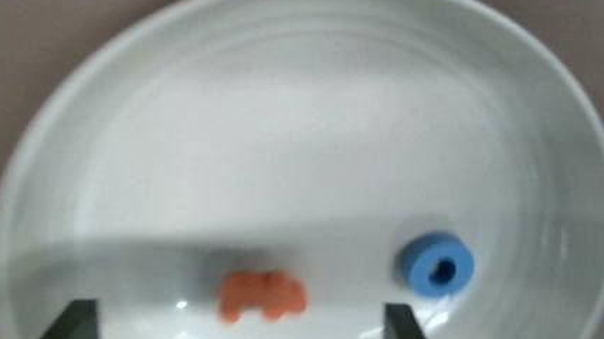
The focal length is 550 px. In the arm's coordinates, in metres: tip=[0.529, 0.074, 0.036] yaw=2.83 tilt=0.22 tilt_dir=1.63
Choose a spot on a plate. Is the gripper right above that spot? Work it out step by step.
Plate: at (298, 122)
Spot straight below the gripper: (242, 262)
Offset right in the picture: about 0.020 m
Offset up in the picture: about 0.053 m
Picture right, in the arm's axes = (cos(yaw), sin(yaw)) = (cos(2.83), sin(2.83)) = (-0.952, 0.307)
Picture up, in the arm's axes = (-sin(yaw), cos(yaw)) = (-0.307, -0.952)
Move = offset right * picture right + offset up * picture up = 0.020 * (-0.952, 0.307) + 0.053 * (-0.307, -0.952) = (-0.035, -0.044) m
Goal = tip + move = (0.529, 0.074) + (-0.035, -0.044) = (0.494, 0.030) m
Length of the move = sqrt((-0.035)^2 + (-0.044)^2) = 0.056 m
Lined up (within 0.02 m)? 0.056 >= 0.02, so no
